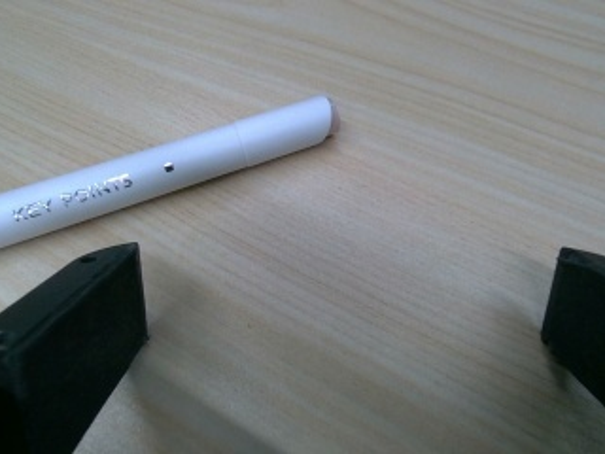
How far away does the spot at pixel (241, 254) sit from the point where this was shot, in centimetres? Answer in JSON. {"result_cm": 10.6}
What depth does the camera see the spot at pixel (131, 72) at, in centimetres? Answer in JSON. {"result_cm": 13.6}
Is the spot at pixel (551, 87) farther from the camera than the spot at pixel (356, 366)? Answer in JSON. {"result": true}
What's the z-distance of the spot at pixel (494, 428) from the camera, in centimetres? Answer in JSON. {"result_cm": 8.7}
